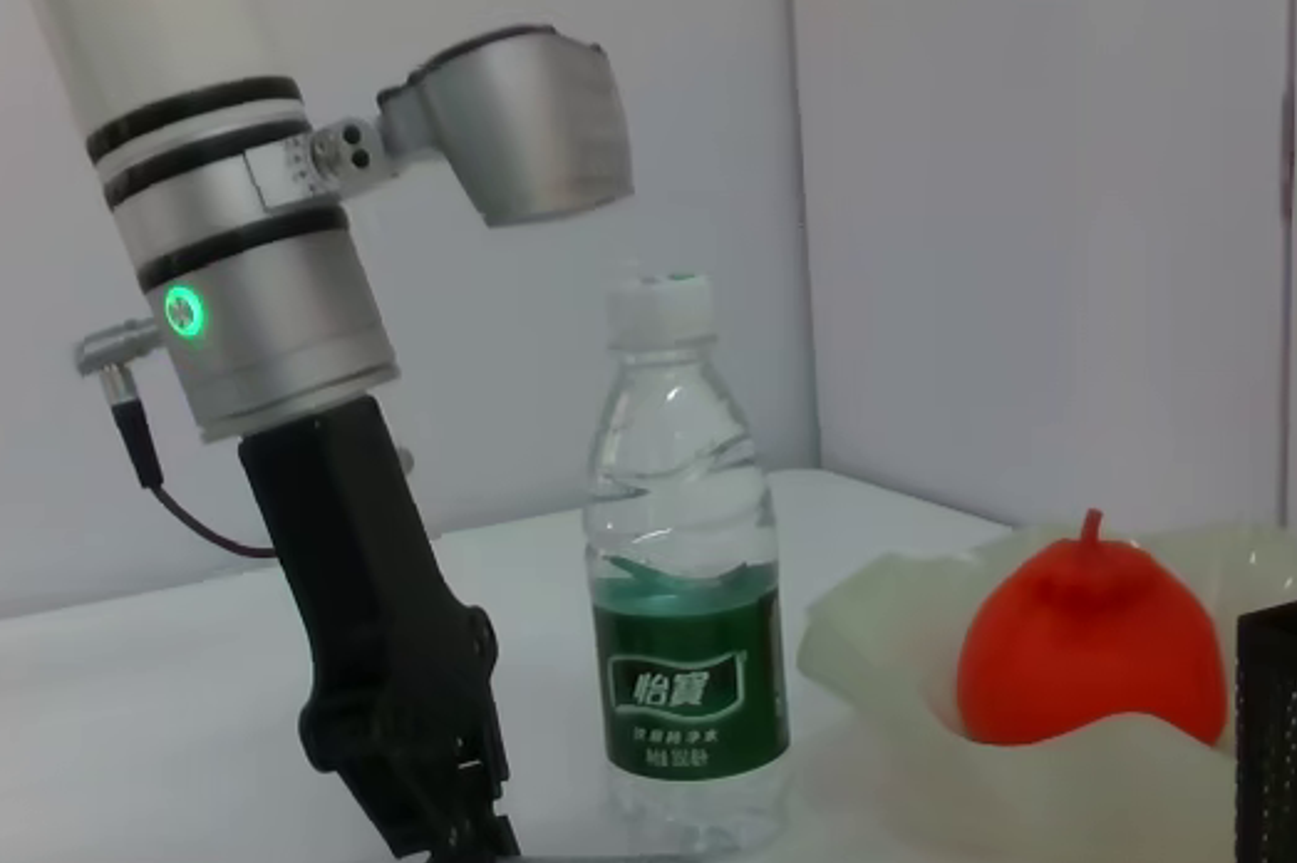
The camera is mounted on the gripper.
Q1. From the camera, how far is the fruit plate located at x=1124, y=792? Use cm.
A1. Close to 40.3 cm.

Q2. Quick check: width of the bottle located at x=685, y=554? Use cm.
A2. 5.7 cm wide.

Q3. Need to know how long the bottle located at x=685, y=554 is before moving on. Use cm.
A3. It's about 17.7 cm long.

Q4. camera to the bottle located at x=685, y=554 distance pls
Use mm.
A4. The bottle located at x=685, y=554 sits about 442 mm away.

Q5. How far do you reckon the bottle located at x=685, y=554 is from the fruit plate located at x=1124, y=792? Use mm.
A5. It comes to 136 mm.

